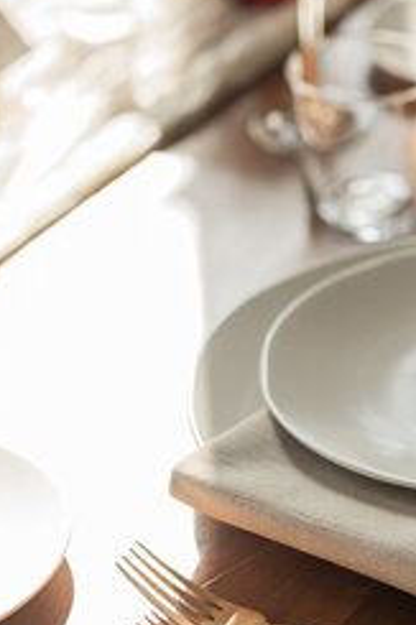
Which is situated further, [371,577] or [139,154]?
[139,154]

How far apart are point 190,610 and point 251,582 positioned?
1.4 inches

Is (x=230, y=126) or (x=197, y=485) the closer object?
(x=197, y=485)

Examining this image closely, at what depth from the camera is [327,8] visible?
4.67 feet

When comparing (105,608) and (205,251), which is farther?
(205,251)

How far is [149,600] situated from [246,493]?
0.07 m

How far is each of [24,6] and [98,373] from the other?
0.50 m

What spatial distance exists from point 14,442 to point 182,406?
0.09 metres

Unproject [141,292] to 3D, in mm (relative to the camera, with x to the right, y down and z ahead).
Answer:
(-40, -12, 1121)

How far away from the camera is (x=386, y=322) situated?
3.33 ft

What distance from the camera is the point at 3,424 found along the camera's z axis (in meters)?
1.02

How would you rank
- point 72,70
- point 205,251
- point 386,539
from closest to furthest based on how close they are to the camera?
1. point 386,539
2. point 205,251
3. point 72,70

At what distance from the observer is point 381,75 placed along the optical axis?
1.23 metres

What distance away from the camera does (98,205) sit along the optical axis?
48.0 inches

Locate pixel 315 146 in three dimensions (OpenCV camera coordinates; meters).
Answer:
(0.07, -0.10, 1.14)

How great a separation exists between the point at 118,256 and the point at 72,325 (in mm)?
77

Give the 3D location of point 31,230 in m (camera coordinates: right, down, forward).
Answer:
(-0.11, -0.05, 1.19)

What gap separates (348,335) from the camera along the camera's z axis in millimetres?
1001

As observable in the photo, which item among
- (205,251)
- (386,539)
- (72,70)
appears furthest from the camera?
(72,70)

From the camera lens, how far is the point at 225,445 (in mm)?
928

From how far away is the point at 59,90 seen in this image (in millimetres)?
1348

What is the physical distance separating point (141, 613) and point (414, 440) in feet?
0.53

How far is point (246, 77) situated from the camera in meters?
1.35
